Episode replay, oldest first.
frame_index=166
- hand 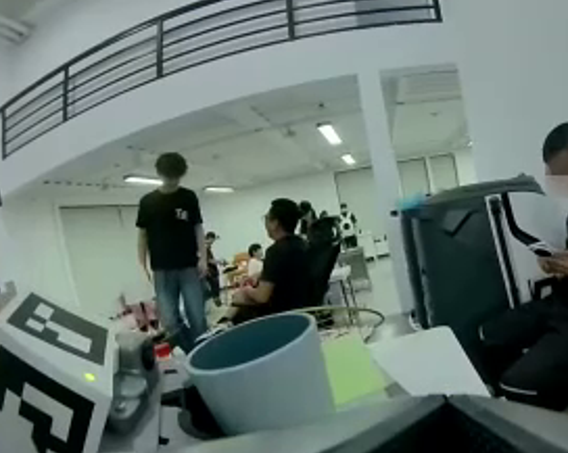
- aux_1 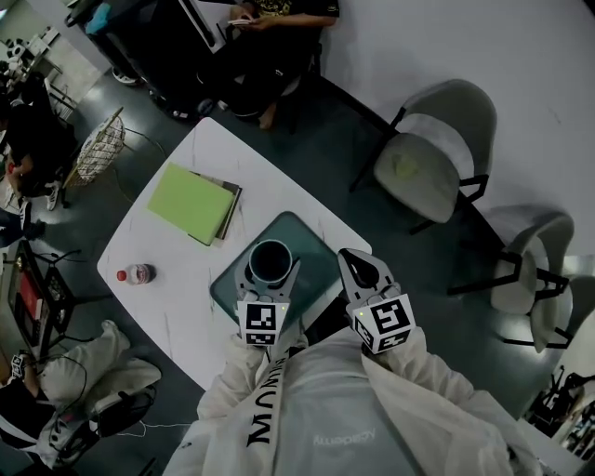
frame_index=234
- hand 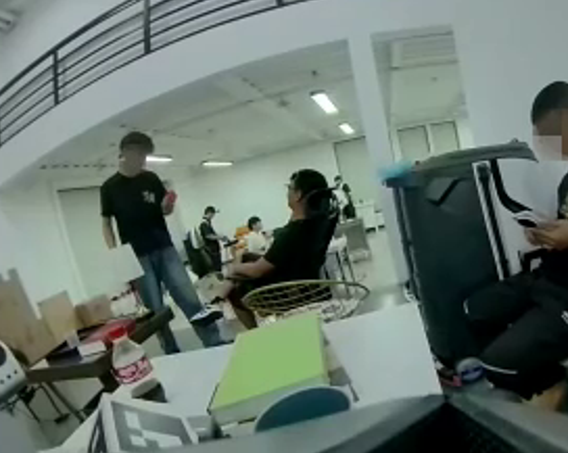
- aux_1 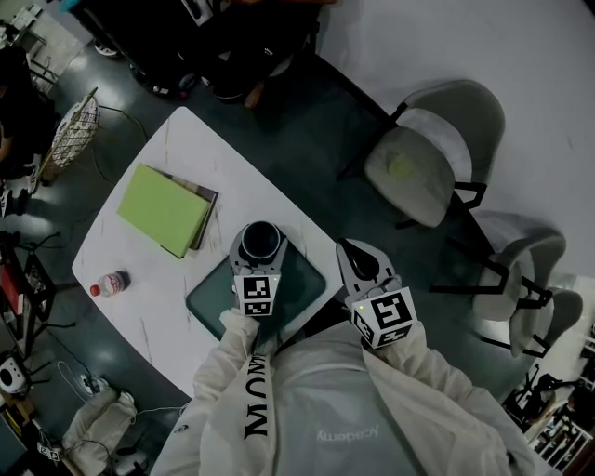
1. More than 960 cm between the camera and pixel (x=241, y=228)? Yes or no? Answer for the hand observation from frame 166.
no
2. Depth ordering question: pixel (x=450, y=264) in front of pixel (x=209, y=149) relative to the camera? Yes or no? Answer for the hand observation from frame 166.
yes
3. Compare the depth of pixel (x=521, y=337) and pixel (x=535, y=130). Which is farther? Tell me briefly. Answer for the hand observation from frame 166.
Measured from the camera, the farther of pixel (x=521, y=337) and pixel (x=535, y=130) is pixel (x=535, y=130).
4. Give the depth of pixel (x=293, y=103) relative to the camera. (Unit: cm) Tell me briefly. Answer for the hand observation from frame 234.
Pixel (x=293, y=103) is at a depth of 446 cm.
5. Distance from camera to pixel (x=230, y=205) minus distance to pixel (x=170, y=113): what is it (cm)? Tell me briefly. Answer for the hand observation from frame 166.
Pixel (x=230, y=205) sits deeper in the scene than pixel (x=170, y=113), by 293 cm.
